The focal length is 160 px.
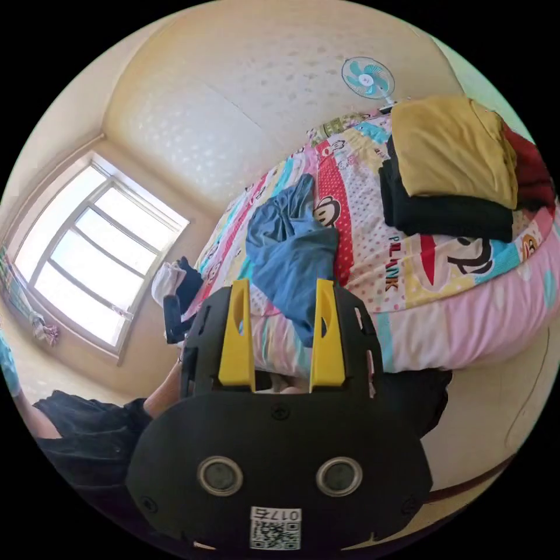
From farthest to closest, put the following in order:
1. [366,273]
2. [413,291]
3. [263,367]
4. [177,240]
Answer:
[177,240] → [263,367] → [366,273] → [413,291]

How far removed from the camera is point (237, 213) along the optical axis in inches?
47.38

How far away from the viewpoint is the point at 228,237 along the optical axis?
1.006 metres

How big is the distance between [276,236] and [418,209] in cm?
42.6

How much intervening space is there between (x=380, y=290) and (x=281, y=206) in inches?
22.69

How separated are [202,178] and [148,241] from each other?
0.952m

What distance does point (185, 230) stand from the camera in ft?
5.509

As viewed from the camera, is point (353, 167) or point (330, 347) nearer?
point (330, 347)

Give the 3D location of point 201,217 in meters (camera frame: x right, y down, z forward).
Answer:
(-1.019, -0.868, 1.845)

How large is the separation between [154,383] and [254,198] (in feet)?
6.137

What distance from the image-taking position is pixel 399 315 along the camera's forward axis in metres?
0.193

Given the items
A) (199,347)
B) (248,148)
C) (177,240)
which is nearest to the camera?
(199,347)

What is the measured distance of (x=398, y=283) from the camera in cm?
21.2

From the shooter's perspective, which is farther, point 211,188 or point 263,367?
point 211,188

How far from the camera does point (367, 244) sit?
11.41 inches

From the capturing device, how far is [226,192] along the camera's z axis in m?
1.641

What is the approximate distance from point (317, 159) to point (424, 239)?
87.5 cm

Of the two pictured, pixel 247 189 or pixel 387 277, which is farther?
pixel 247 189

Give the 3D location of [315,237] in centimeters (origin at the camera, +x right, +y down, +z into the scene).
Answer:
(7.1, -10.2, 33.4)

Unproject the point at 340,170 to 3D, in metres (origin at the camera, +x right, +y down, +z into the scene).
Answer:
(0.226, -0.442, 0.515)

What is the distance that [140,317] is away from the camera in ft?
3.991

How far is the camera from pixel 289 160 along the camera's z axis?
112.6cm

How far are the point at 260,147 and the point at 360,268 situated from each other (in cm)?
156.1
